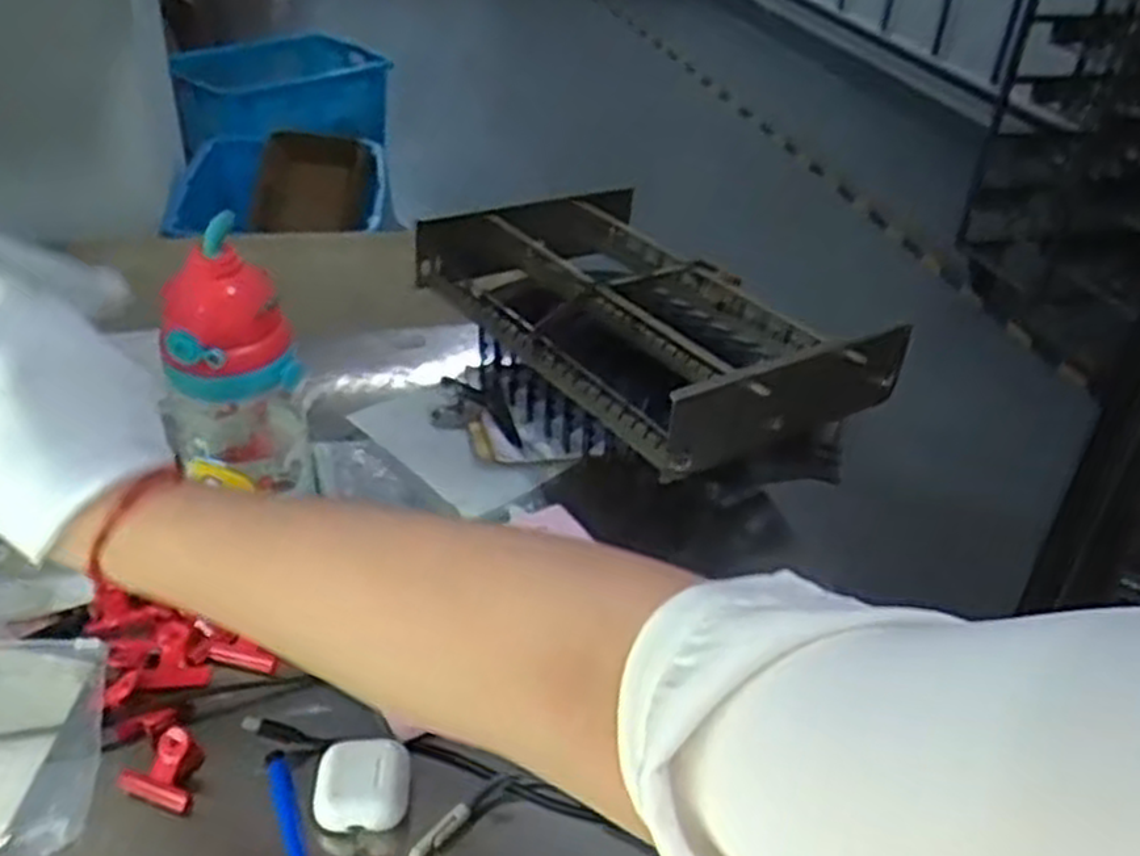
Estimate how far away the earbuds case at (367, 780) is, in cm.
49.4
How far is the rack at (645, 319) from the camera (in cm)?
73.9
